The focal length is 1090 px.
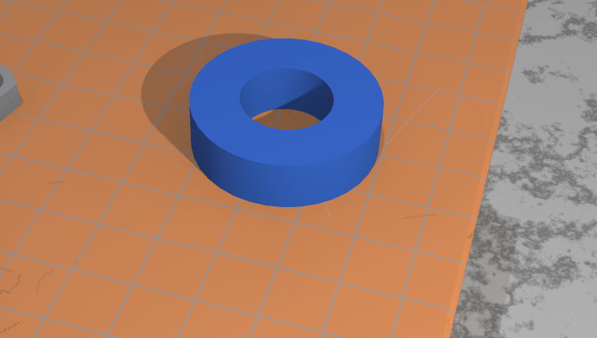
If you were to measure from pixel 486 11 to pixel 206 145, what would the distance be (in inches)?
5.77

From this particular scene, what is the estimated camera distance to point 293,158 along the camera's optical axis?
13.78 inches

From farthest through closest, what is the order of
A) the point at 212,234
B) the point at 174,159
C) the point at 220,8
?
the point at 220,8, the point at 174,159, the point at 212,234

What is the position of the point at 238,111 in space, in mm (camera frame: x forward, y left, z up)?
(365, 20, 19)

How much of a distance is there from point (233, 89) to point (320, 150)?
4.1 centimetres

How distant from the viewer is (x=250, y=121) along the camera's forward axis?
0.362 m

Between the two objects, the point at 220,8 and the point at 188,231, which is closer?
the point at 188,231

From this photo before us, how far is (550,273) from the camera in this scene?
143.2 centimetres

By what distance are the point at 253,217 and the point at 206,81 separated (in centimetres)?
5.3

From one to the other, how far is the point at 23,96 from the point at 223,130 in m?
0.085

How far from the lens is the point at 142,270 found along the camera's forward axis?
1.113 ft

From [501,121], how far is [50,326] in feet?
4.523

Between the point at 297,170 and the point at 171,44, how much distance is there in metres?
0.099

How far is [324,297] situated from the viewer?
33.4 centimetres

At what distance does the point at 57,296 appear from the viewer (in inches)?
13.03

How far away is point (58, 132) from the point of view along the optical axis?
1.255ft

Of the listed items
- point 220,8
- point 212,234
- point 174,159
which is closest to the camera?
point 212,234

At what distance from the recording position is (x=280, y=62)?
38.5 cm

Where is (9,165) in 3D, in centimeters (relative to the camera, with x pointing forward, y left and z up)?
(37.0, 9.8, 0.1)

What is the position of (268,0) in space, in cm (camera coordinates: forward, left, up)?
(44.3, 1.2, 6.8)

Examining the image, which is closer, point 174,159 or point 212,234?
point 212,234

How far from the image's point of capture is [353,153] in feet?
1.166

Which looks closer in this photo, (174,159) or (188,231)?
(188,231)
